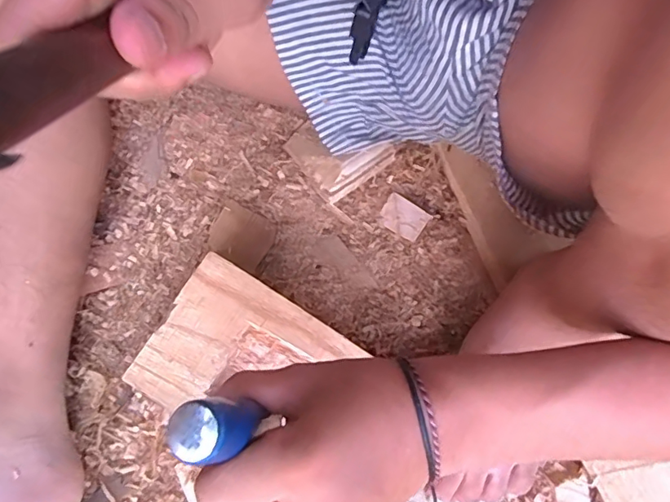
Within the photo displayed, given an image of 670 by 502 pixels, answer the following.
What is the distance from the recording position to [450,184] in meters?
0.458

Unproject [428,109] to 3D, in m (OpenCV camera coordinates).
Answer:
(0.066, -0.101, 0.368)

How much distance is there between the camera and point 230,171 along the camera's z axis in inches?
17.84

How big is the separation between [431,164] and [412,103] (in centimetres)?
9.1

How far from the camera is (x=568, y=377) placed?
22.8cm

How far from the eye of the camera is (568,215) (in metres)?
0.346

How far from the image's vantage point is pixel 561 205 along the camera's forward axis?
0.354 m

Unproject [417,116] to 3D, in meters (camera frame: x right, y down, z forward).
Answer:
(0.060, -0.100, 0.383)

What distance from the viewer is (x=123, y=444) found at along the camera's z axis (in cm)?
40.7

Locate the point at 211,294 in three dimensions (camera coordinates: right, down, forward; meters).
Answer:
(-0.093, 0.033, 0.378)

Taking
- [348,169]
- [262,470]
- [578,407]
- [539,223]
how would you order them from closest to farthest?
[262,470] → [578,407] → [539,223] → [348,169]

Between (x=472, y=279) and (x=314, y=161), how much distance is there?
17.5cm

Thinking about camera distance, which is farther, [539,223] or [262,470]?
[539,223]

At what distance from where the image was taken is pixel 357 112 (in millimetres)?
410

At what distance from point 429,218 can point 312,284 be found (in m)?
0.118

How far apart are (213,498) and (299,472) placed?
0.114ft

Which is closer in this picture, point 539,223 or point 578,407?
point 578,407

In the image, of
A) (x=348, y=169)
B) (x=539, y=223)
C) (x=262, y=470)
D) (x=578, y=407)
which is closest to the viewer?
(x=262, y=470)

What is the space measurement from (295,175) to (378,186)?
0.247 feet

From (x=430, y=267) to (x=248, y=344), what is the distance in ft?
0.577

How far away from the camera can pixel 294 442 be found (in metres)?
0.206

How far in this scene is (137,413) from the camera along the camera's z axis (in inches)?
16.22

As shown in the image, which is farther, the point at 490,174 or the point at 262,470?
the point at 490,174
